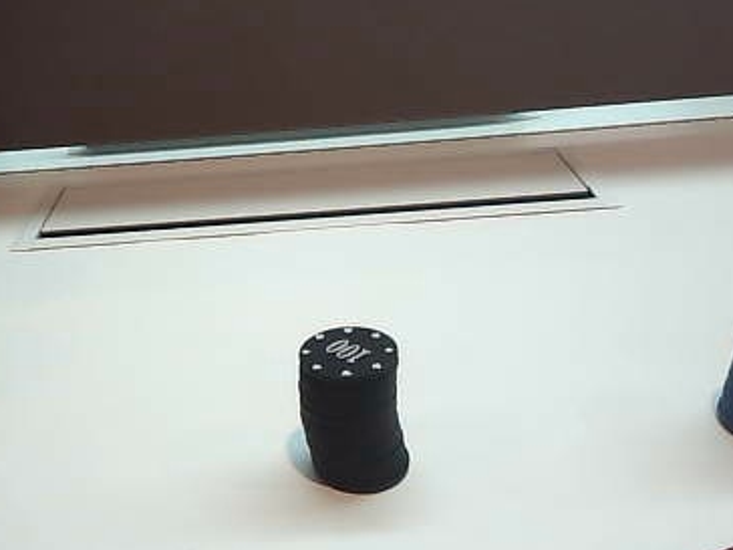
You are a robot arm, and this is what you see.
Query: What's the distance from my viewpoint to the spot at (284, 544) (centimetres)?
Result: ~33.4 centimetres
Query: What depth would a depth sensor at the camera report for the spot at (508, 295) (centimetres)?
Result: ~50.0 centimetres
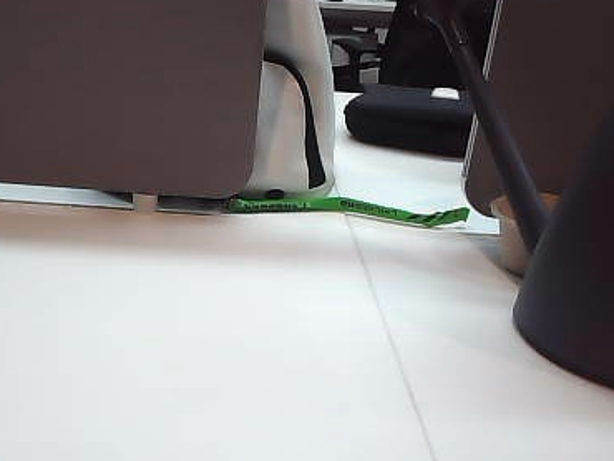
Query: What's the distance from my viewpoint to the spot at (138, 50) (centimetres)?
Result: ~66.5 centimetres
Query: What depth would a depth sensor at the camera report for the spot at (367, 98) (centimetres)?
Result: ~112.0 centimetres
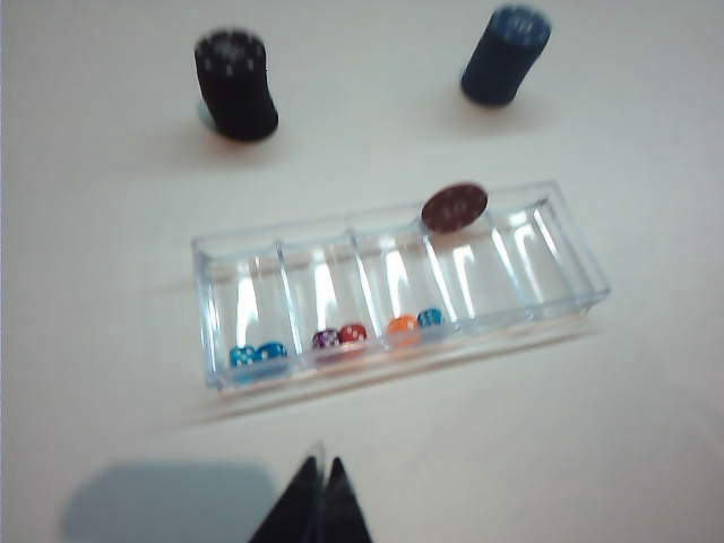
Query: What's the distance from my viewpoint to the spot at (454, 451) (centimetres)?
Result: ~24.1 centimetres
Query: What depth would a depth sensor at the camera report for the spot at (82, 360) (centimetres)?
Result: ~24.6 centimetres
